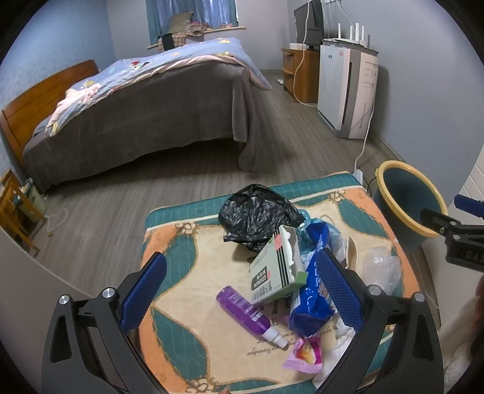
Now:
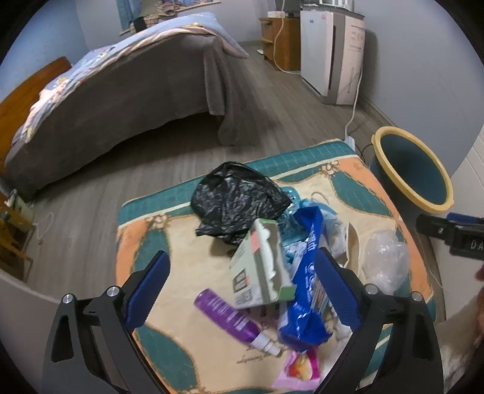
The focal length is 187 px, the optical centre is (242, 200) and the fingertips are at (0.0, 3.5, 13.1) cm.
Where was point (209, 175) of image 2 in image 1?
[236, 193]
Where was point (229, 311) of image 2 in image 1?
[246, 306]
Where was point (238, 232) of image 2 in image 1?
[259, 241]
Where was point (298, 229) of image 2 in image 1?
[308, 243]
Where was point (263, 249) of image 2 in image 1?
[285, 246]
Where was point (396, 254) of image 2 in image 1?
[388, 265]
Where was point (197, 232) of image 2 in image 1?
[224, 238]
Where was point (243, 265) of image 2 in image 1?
[264, 264]
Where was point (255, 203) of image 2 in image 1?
[275, 219]
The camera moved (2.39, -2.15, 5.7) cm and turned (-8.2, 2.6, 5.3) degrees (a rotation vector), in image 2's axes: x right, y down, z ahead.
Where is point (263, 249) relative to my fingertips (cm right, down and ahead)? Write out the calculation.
In image 1: (285, 246)
Lens distortion: small
With the camera's turn undone = (285, 246) rotated by (8.2, -2.6, -5.3) degrees = (278, 215)
Parallax in y = 215 − 249 = -34 px
Pixels from centre = 215 − 200 = 15 px
Depth = (focal length × move down − pixels from centre × move ahead) ÷ parallax = (187 × (-2.15) − 15 × 5.7) ÷ (-34) = (-402.05 − 85.5) ÷ (-34) = -487.55 ÷ (-34) = 14.3 cm
Right of the camera = (x − centre x) × depth ÷ focal length = (263 − 242) × 14.3 ÷ 187 = 1.6 cm
Down from the camera = (y − centre y) × depth ÷ focal length = (249 − 200) × 14.3 ÷ 187 = 3.7 cm
From the fingertips = (right, down, depth) − fingertips = (1.6, 3.7, 14.3) − (0.0, 3.5, 13.1) = (1.6, 0.2, 1.2) cm
Between the fingers? maybe
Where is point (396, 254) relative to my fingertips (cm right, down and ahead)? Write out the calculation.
In image 1: (388, 265)
Lens distortion: noticeable, but triangulation still works here
With the camera's turn undone = (388, 265) rotated by (8.2, -2.6, -5.3) degrees = (374, 222)
Parallax in y = 222 − 254 = -32 px
Pixels from centre = 222 − 200 = 22 px
Depth = (focal length × move down − pixels from centre × move ahead) ÷ parallax = (187 × (-2.15) − 22 × 5.7) ÷ (-32) = (-402.05 − 125.4) ÷ (-32) = -527.45 ÷ (-32) = 16.5 cm
Right of the camera ≈ 19.0 cm
Down from the camera ≈ 6.7 cm
From the fingertips = (right, down, depth) − fingertips = (19.0, 6.7, 16.5) − (0.0, 3.5, 13.1) = (19.0, 3.2, 3.4) cm
Between the fingers? no
